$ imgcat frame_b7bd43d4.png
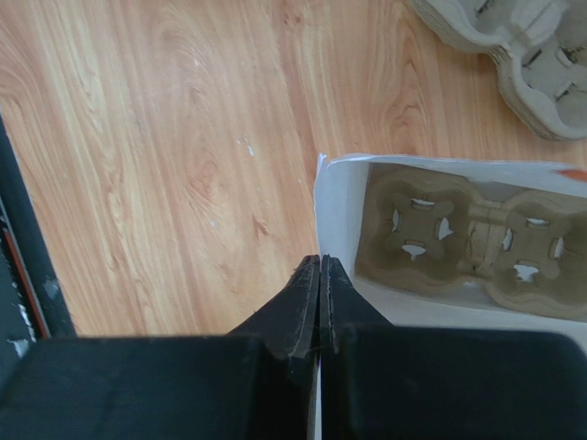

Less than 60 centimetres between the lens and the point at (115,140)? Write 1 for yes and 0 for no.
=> 1
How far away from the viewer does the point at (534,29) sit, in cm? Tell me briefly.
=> The camera is 29.4 centimetres from the point at (534,29).
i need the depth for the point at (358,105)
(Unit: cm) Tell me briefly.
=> Roughly 36.9 centimetres.
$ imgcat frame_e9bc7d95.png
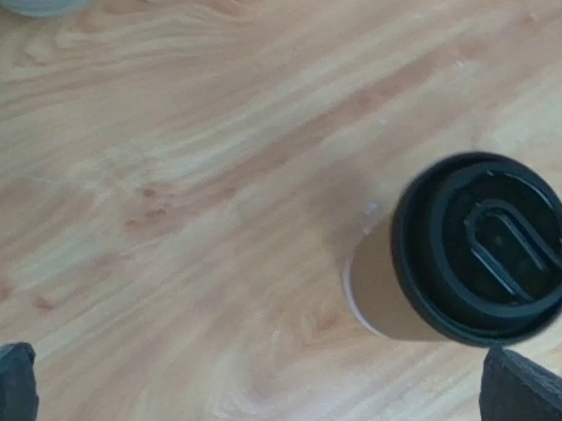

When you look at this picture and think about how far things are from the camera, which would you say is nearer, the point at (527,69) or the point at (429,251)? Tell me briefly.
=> The point at (429,251) is the nearer one.
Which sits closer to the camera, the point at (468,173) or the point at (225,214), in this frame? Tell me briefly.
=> Closer: the point at (468,173)
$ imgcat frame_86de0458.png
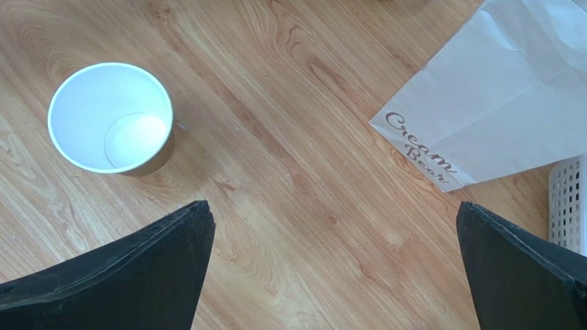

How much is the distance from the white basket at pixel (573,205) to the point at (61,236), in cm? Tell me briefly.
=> They're about 47.7 centimetres apart.
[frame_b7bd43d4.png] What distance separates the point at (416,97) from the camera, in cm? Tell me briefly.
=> Looks like 36.7 centimetres.
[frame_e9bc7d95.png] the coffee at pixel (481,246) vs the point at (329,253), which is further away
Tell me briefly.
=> The point at (329,253) is the more distant one.
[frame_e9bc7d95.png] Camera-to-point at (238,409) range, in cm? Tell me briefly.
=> Around 40.1 centimetres.
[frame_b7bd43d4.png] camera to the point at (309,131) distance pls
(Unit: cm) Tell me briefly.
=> I'd say 37.3 centimetres.
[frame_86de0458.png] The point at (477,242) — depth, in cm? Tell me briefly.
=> The point at (477,242) sits about 12.6 centimetres away.
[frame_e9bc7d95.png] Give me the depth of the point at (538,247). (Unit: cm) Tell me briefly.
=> Roughly 35.0 centimetres.
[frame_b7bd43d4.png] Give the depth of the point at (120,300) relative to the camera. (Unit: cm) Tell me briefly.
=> Estimated at 40.3 centimetres.
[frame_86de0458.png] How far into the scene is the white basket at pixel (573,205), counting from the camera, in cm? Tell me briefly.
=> About 38.7 centimetres.
